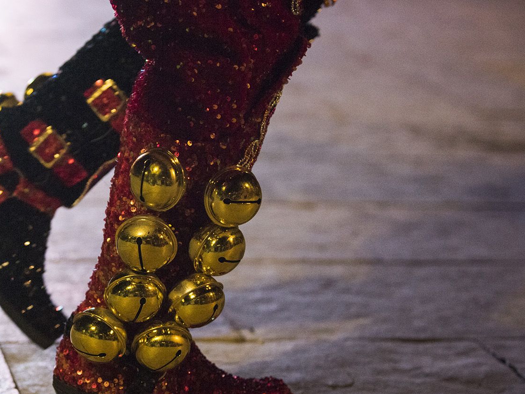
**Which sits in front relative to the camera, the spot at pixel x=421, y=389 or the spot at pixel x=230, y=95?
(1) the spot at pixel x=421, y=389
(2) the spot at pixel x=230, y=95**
2

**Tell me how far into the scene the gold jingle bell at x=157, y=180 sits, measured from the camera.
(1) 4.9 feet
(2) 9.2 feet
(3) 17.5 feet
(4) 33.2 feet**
1

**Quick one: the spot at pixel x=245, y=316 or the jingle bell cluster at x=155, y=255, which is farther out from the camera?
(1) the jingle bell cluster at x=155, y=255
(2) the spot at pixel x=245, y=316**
2

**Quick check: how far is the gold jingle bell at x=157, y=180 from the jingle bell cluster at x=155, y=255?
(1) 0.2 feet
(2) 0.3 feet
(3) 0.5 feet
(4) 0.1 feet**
2

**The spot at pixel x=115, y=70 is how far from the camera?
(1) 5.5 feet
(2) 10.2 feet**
1

